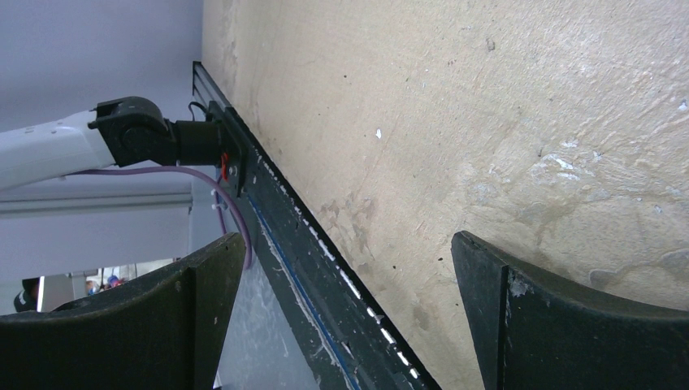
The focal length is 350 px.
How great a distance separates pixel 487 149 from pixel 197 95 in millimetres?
682

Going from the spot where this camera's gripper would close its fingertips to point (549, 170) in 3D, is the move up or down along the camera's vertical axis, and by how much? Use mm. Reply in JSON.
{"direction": "up", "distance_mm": 27}

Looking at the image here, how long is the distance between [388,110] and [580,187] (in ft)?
0.367

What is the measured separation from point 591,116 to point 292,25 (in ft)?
0.859

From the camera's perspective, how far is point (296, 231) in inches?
12.65

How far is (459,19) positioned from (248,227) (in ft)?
1.148

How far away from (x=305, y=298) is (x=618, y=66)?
0.879 ft

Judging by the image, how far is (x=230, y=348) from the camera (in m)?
0.575

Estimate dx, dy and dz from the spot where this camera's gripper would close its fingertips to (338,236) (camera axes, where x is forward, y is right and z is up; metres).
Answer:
(0.112, -0.008, -0.012)

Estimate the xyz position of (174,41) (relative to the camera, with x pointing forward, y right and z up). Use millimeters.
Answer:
(655, -333, 298)

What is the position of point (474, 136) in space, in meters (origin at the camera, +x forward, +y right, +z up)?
(0.154, 0.054, 0.028)

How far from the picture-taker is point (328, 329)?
27.8cm

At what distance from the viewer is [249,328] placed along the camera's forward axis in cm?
46.7

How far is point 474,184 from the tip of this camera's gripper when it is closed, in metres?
0.061

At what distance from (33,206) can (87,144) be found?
1.381 ft

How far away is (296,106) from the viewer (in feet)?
1.015

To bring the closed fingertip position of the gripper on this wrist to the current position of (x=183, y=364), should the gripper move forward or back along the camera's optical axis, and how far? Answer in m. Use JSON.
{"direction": "back", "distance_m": 0.054}

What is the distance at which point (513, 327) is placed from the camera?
94 mm

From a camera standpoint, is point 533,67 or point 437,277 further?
point 437,277

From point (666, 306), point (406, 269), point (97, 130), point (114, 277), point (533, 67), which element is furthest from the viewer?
point (114, 277)

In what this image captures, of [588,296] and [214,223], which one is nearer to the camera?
[588,296]

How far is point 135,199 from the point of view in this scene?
756 millimetres

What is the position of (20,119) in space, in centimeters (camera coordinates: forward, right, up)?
(60.3, -57.6, 14.1)

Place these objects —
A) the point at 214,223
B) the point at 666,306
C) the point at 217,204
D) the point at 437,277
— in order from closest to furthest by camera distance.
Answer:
the point at 666,306 < the point at 437,277 < the point at 217,204 < the point at 214,223

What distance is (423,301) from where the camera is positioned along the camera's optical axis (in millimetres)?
188

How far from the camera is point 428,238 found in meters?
0.182

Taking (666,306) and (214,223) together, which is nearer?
(666,306)
